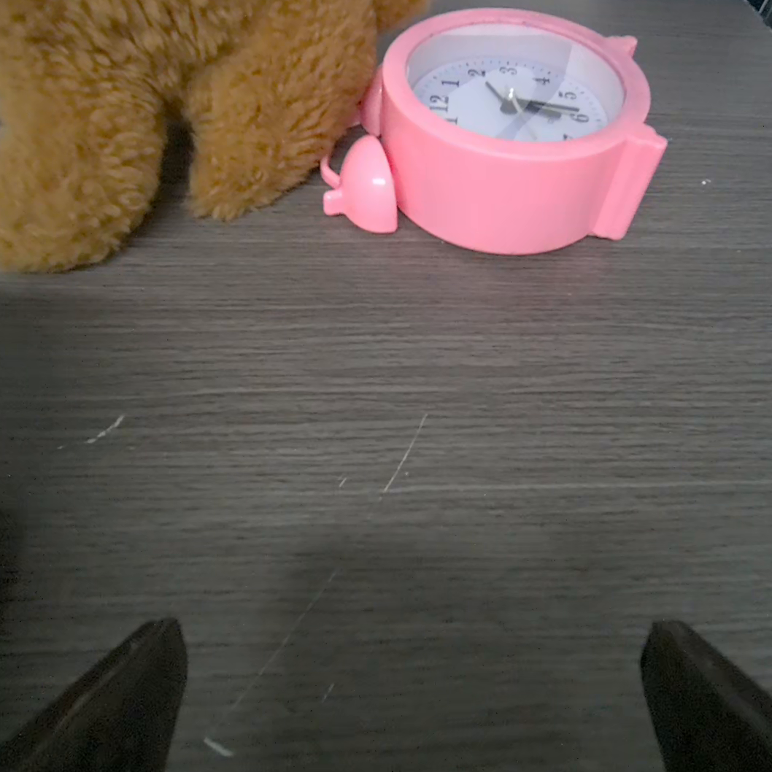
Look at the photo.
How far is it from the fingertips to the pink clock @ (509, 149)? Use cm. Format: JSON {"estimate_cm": 14.2}
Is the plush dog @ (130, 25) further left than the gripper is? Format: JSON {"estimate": true}
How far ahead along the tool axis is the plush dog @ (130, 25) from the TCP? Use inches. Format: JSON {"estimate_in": 4.6}
